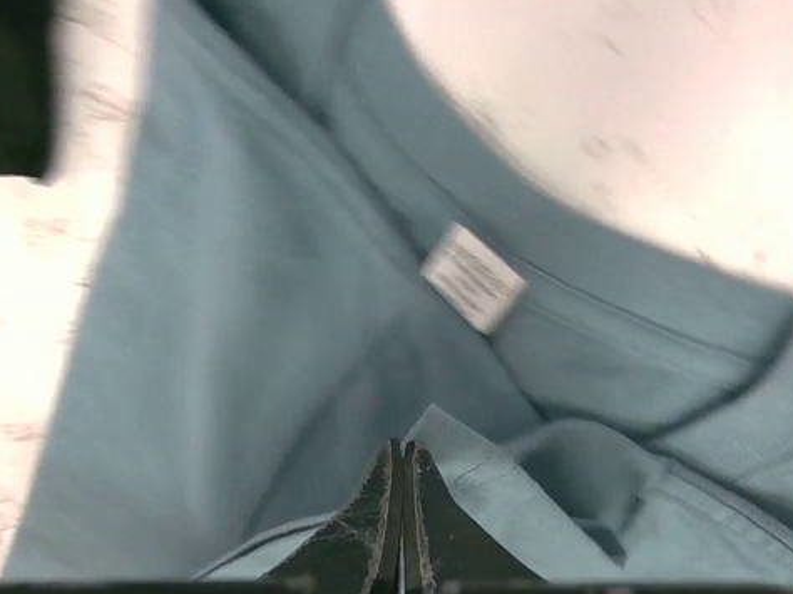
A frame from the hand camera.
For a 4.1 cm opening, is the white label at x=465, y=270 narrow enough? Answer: Yes
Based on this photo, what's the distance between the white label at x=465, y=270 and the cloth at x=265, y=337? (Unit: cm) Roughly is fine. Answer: 8 cm
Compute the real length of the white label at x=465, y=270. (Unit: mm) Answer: 27 mm
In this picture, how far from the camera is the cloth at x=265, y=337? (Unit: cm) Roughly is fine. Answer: 23 cm
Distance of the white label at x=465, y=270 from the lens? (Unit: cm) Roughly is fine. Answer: 19 cm
